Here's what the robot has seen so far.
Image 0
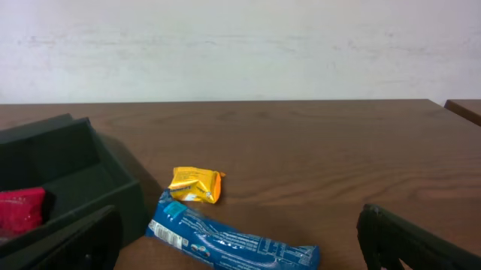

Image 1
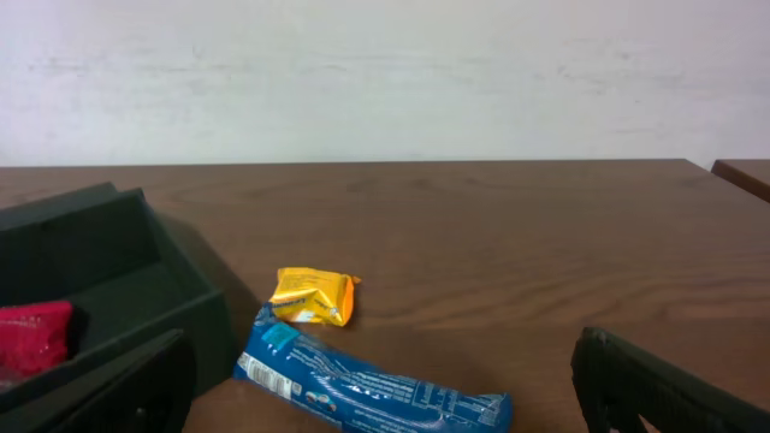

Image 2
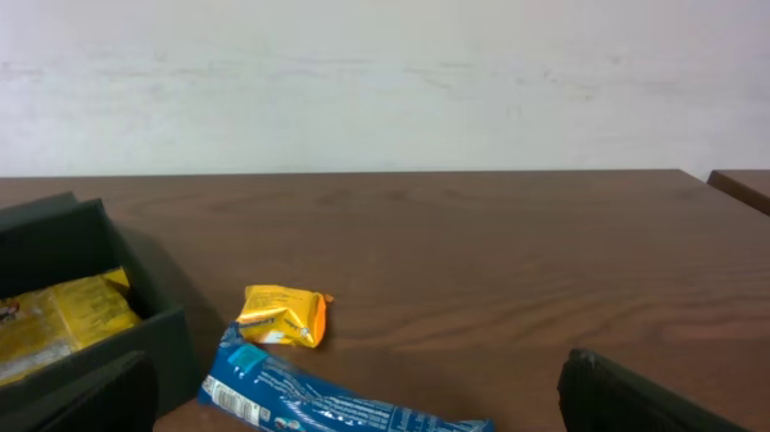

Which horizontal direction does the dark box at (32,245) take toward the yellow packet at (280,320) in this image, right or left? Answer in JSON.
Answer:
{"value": "right"}
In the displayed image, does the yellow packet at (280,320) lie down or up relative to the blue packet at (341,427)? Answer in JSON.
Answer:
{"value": "up"}
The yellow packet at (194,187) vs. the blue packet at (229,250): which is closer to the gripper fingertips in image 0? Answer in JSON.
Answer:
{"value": "blue packet"}
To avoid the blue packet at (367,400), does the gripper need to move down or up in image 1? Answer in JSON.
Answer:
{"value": "up"}
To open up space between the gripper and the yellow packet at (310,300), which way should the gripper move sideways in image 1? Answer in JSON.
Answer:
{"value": "right"}
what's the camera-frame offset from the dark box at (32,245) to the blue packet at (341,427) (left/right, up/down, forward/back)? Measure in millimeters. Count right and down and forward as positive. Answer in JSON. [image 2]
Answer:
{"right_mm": 253, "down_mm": 93, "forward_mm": -111}
